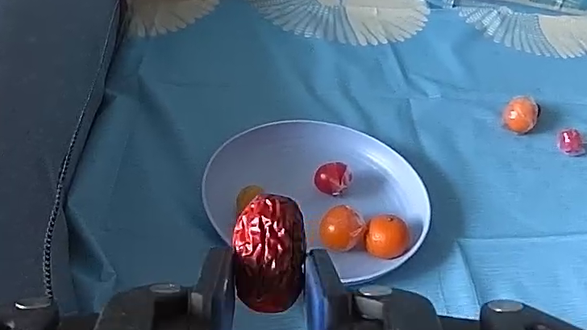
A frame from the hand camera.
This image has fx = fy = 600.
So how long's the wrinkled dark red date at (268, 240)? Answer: 3 cm or so.
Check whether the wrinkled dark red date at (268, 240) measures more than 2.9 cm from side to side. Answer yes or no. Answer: no
